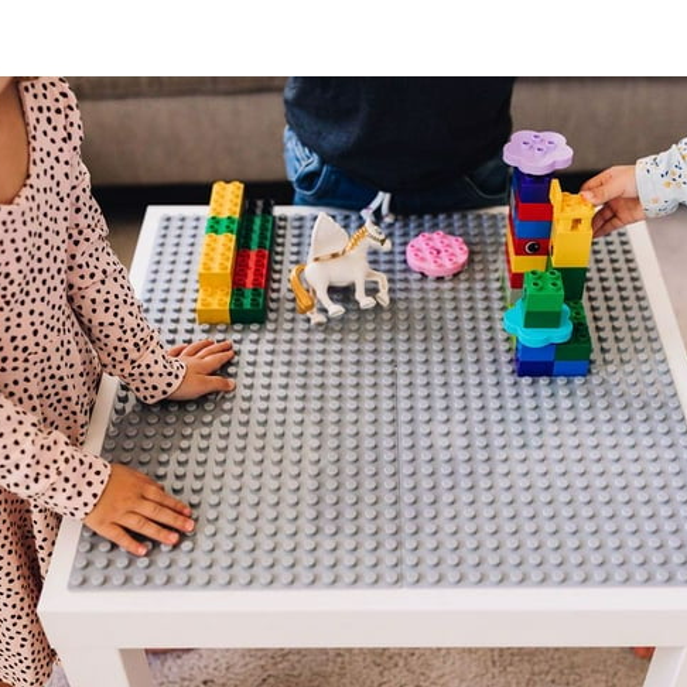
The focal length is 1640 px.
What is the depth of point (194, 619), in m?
1.326
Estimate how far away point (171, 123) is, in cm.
222.5
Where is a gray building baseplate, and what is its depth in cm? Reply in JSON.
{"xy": [414, 437], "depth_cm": 144.5}
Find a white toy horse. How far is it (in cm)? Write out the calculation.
Location: (338, 267)
Edges: (300, 313), (376, 224)
Size in the image = sqrt((376 - 300)**2 + (313 - 224)**2) = 117 px
True size ~ 11.1 cm
Depth = focal length * true size / size in the image = 1640 * 11.1 / 117 = 155.6 cm
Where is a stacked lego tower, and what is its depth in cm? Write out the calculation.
Location: (546, 259)
Edges: (535, 132), (552, 375)
Size in the image = sqrt((552 - 535)**2 + (375 - 132)**2) = 244 px
True size ~ 22.5 cm
Depth = focal length * true size / size in the image = 1640 * 22.5 / 244 = 151.2 cm
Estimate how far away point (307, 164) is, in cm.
170.6
